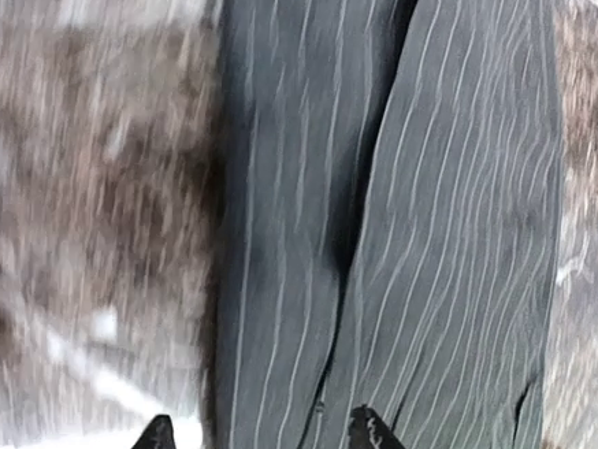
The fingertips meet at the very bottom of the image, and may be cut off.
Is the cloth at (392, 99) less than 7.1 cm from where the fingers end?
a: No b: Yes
a

